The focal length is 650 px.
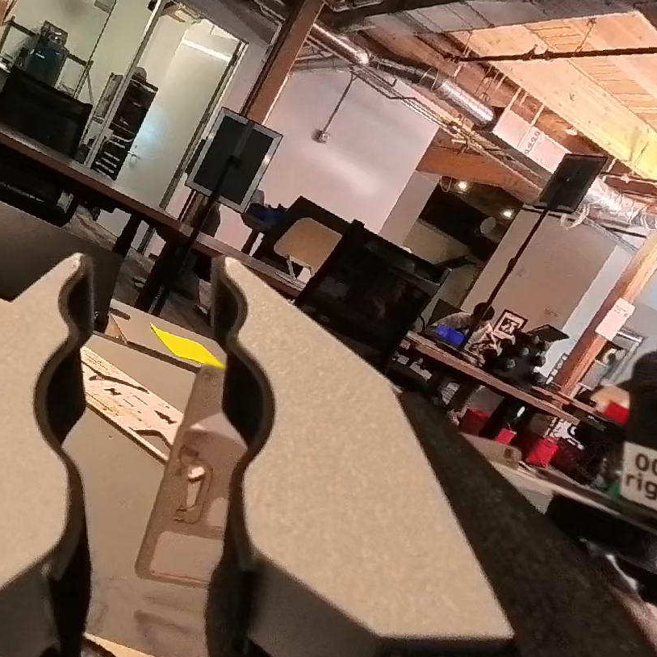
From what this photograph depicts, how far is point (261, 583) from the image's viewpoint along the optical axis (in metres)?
0.07

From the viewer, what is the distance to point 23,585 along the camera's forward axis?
0.203ft

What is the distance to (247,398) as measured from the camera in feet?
0.34

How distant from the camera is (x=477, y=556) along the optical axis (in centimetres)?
7.8

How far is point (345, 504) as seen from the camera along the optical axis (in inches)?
3.16

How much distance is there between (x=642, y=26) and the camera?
16.681 feet

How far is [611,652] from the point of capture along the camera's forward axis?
71 mm

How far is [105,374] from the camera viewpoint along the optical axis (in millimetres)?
470

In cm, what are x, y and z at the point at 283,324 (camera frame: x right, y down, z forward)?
(-0.9, -0.1, 11.2)

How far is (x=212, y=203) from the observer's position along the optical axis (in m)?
2.34
